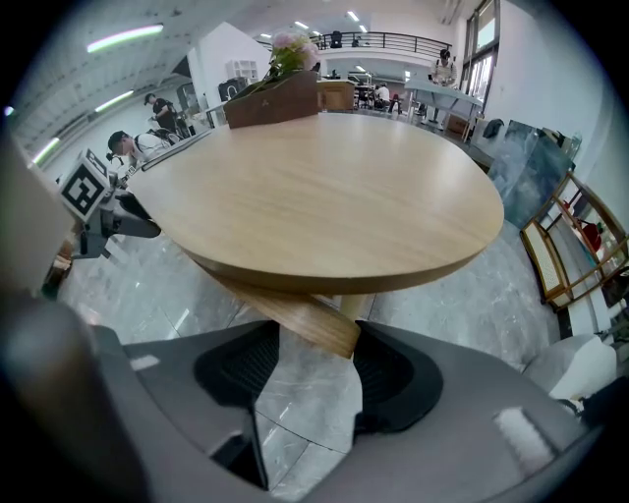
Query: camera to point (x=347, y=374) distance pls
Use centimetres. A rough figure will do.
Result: Point (x=347, y=374) sits about 33 cm away.
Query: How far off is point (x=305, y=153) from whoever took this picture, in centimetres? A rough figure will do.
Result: Somewhere near 10 cm.
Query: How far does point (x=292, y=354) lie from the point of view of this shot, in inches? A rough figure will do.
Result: The depth is 15 in.
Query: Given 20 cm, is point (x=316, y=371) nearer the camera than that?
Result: no
